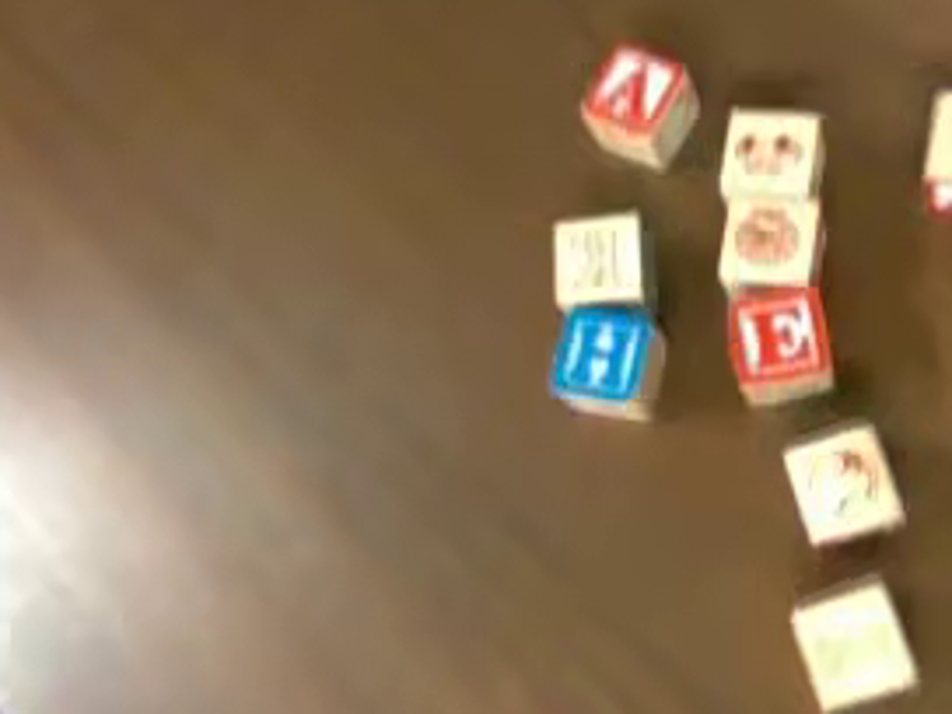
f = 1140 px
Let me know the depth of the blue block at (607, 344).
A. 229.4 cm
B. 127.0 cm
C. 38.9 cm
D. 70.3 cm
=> C
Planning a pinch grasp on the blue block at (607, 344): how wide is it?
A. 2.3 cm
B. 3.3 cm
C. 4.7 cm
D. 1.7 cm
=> B
